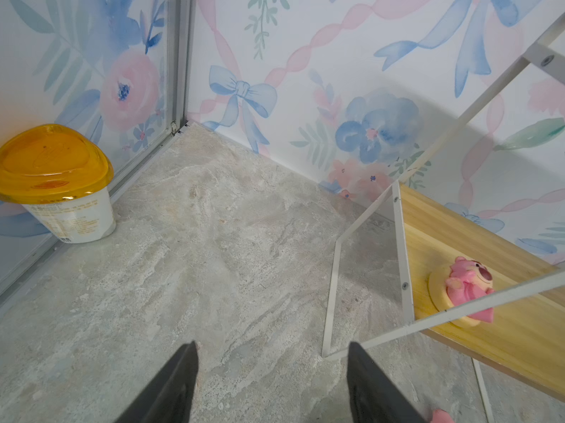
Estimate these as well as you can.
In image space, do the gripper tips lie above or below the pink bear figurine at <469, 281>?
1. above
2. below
2
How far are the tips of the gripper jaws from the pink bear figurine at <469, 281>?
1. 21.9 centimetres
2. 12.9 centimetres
1
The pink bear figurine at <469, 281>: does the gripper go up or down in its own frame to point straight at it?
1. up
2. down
2
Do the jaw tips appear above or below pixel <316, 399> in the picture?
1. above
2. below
1
